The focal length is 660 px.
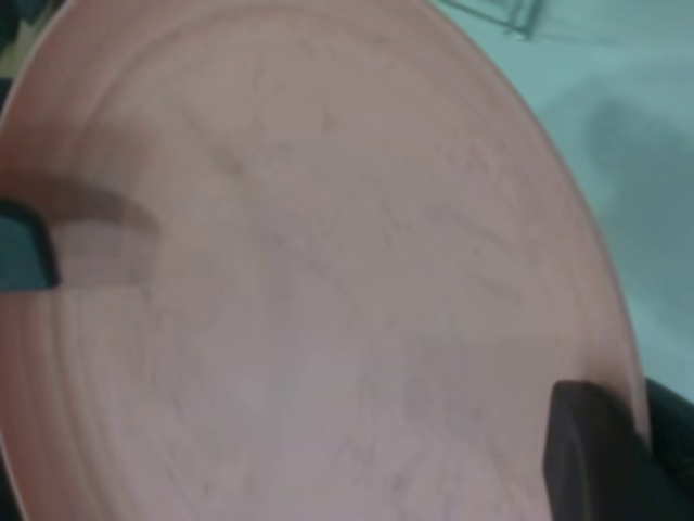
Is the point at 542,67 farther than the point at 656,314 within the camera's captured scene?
Yes

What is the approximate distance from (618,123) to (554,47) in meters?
0.051

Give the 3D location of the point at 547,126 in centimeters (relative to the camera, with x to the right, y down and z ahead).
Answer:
(9.4, -6.4, 30.3)

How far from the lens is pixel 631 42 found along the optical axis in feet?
0.890

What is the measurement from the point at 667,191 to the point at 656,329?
54 mm

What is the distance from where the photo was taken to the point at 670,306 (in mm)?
257

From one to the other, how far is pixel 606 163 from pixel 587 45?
5.3 cm

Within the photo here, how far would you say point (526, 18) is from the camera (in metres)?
0.312

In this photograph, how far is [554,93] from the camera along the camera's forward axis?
0.300 meters

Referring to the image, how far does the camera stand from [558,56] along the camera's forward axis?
0.979 ft

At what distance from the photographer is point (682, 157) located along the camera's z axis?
254 mm

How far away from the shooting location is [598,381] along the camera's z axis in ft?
0.413

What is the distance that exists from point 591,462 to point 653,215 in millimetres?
193

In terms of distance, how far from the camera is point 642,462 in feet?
0.312

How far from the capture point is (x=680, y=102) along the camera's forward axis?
25.5cm

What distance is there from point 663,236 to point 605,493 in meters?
0.197

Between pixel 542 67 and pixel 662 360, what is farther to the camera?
pixel 542 67

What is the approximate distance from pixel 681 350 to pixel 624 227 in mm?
53

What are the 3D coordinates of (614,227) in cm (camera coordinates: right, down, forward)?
(11.3, -1.6, 27.6)

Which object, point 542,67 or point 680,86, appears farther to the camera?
point 542,67

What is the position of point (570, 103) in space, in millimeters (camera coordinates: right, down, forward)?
(101, -72, 293)
